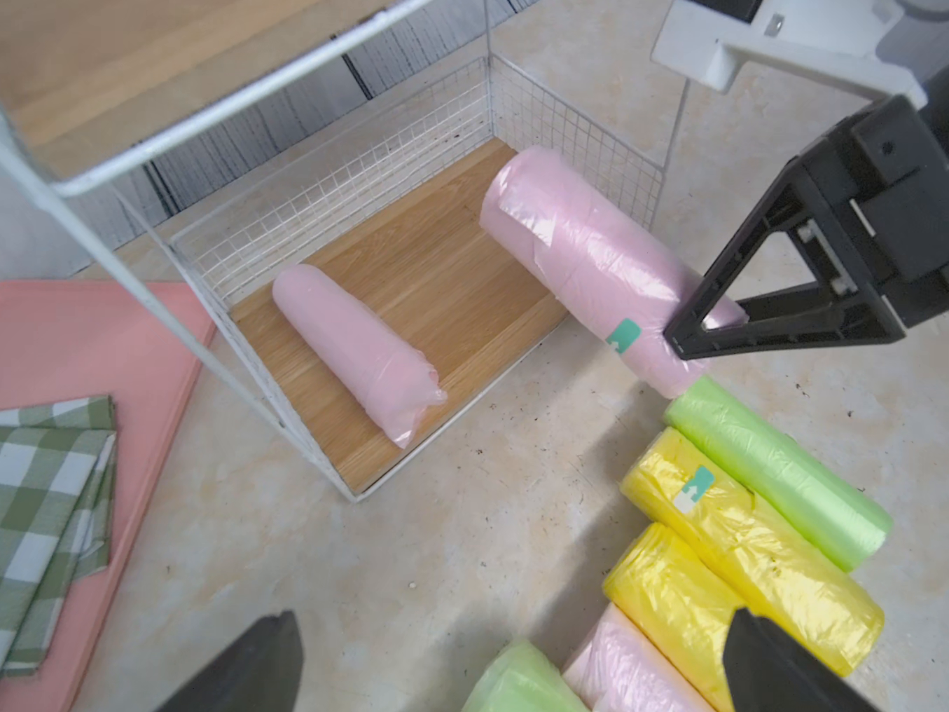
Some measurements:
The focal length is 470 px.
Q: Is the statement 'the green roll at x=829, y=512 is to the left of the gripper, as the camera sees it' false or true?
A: False
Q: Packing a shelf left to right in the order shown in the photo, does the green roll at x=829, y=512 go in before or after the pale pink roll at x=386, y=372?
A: After
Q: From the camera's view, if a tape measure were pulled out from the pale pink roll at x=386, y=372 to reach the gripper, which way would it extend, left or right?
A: Right
